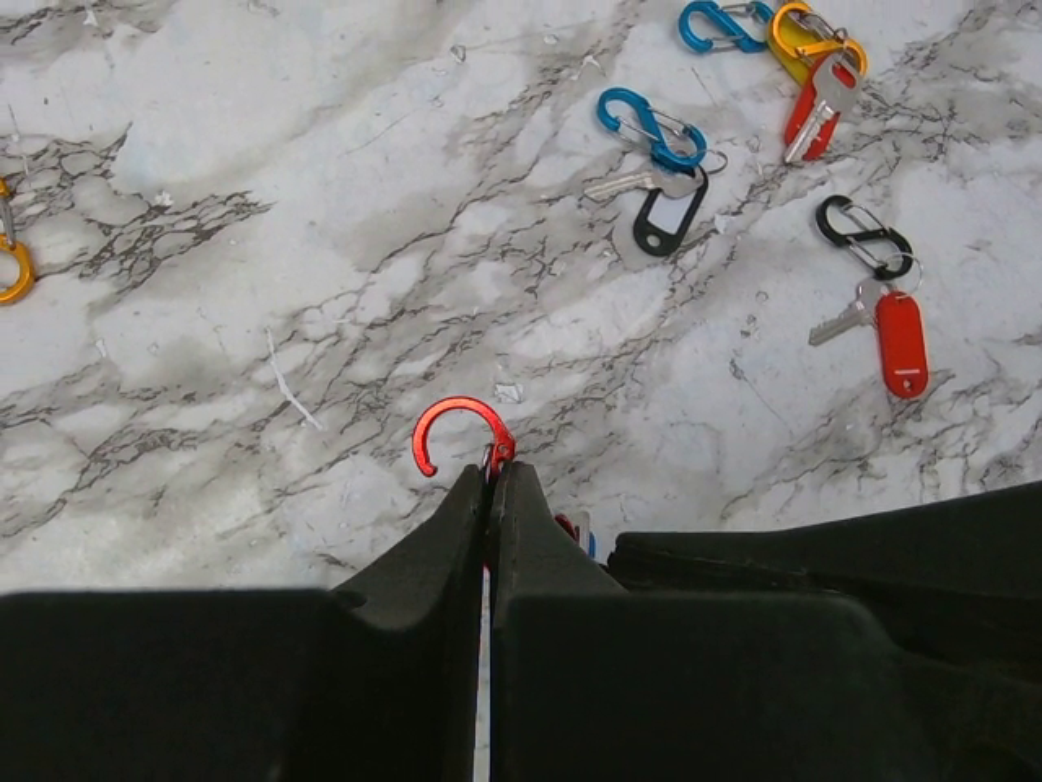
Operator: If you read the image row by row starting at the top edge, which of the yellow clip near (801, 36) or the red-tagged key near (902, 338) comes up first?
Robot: the yellow clip
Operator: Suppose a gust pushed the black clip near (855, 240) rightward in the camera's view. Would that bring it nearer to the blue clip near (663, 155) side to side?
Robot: no
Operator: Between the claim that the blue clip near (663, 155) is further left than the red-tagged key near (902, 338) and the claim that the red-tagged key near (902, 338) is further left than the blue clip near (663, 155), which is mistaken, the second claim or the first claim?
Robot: the second claim
